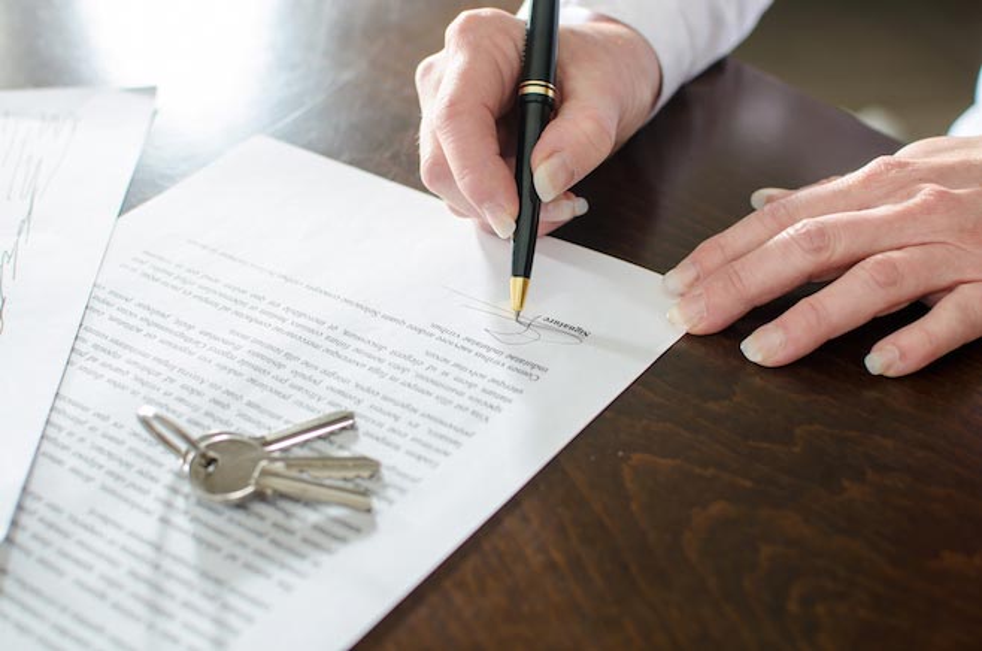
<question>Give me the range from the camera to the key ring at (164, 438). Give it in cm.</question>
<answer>40.3</answer>
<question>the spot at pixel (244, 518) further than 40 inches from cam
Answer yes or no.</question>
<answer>no</answer>
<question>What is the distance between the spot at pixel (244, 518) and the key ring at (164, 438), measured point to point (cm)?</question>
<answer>3.6</answer>
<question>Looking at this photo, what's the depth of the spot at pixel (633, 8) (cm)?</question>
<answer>55.9</answer>
